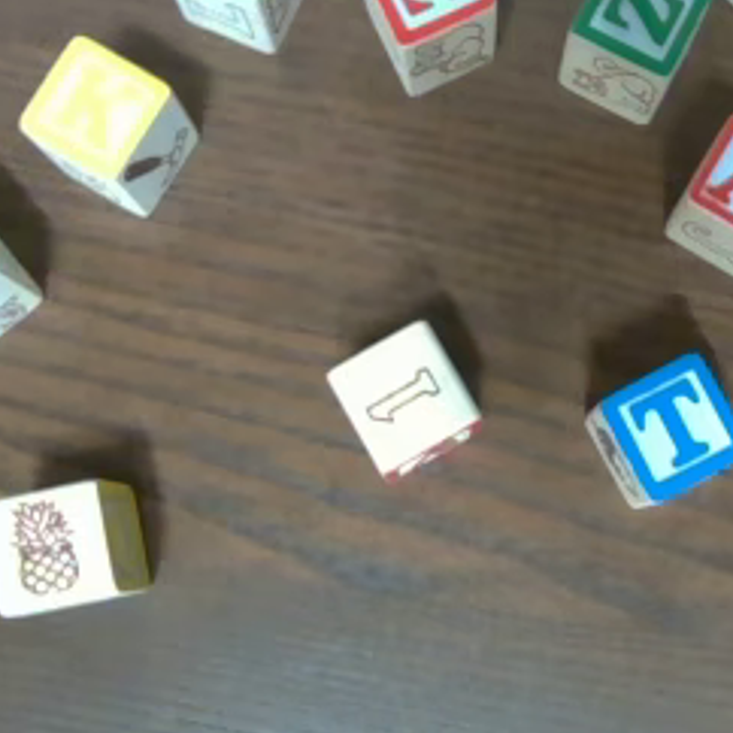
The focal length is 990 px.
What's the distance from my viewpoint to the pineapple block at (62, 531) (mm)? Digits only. 247
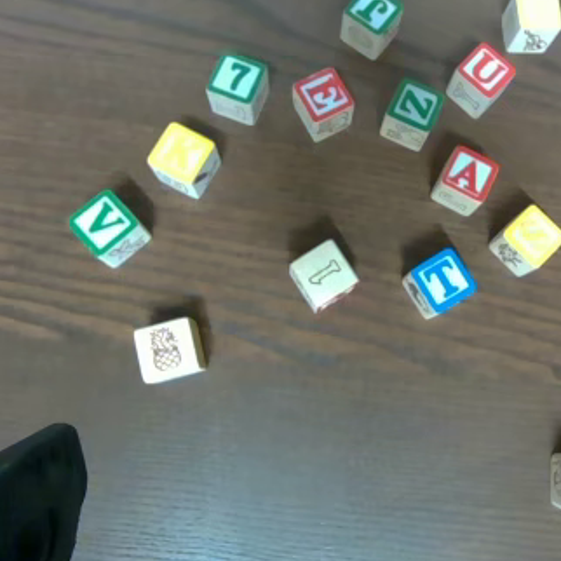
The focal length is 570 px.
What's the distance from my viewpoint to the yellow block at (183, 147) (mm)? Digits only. 337
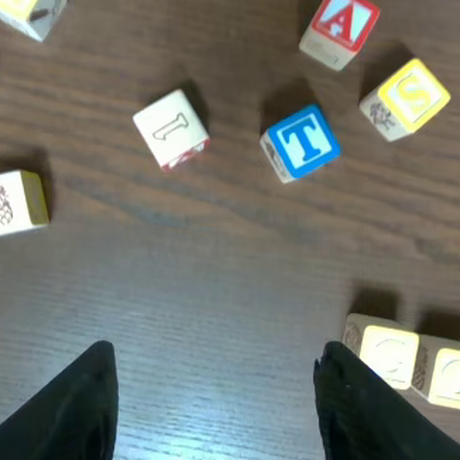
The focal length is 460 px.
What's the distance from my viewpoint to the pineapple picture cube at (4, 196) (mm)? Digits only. 235
